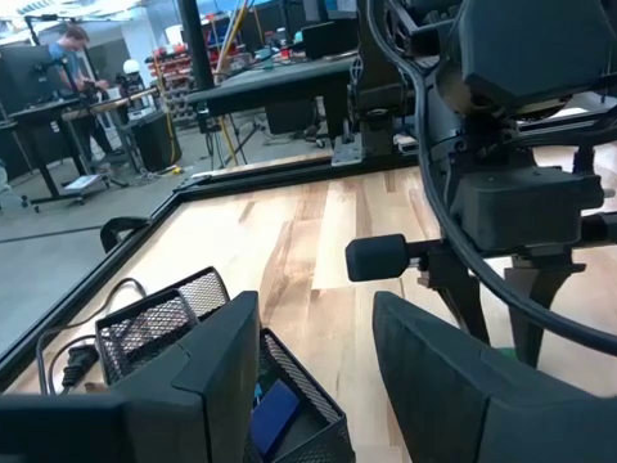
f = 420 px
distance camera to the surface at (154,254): 22.0 inches
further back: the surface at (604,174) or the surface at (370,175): The surface at (370,175)
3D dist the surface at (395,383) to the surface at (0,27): 197.5 inches
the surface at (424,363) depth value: 3.0 inches
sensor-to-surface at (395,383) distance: 3.6 inches
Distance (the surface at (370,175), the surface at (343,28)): 27.7 inches
